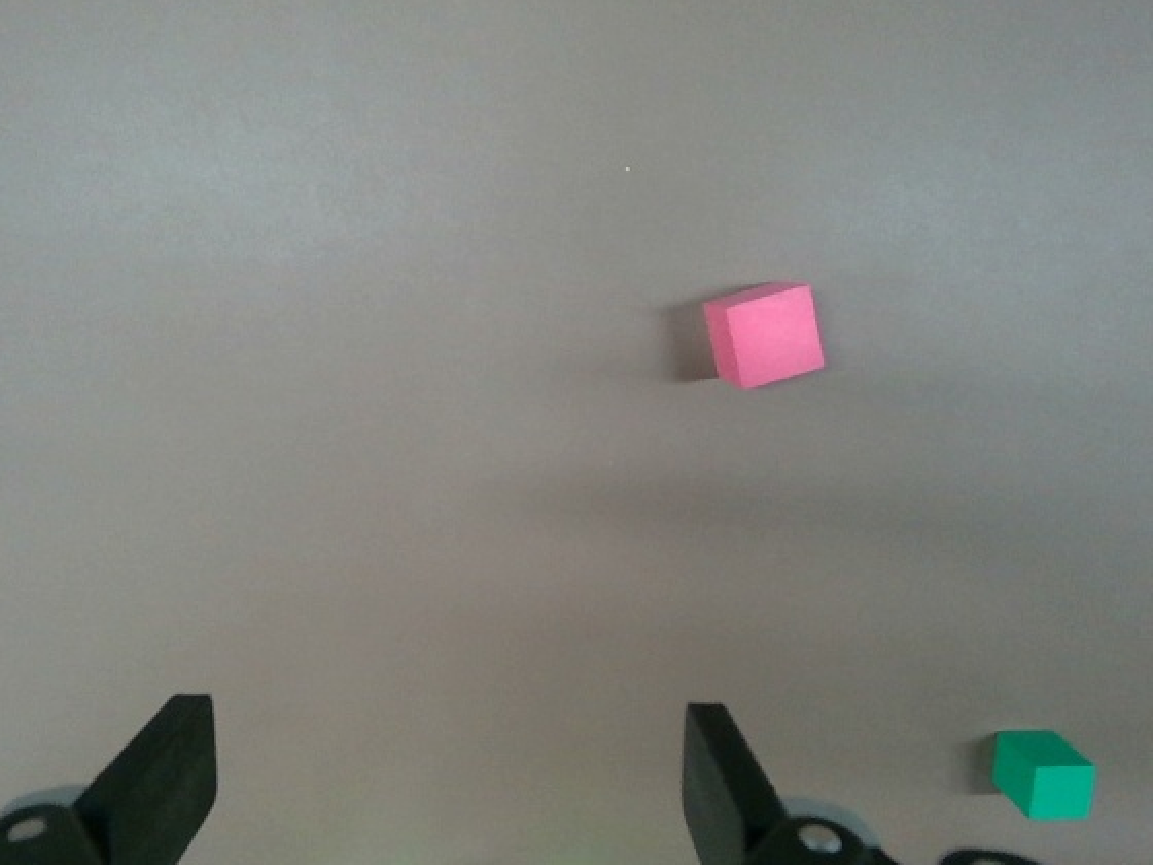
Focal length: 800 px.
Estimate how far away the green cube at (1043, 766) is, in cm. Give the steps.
Physical size ≈ 6.9 cm
Endpoints: (1043, 732), (1043, 818)
Size in pixels = 818 − 732 = 86 px
Depth = focal length × physical size / size in pixels = 800 × 6.9 / 86 = 64.2 cm
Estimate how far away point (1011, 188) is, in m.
0.586
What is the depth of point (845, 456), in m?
0.632
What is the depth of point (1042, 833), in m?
0.712
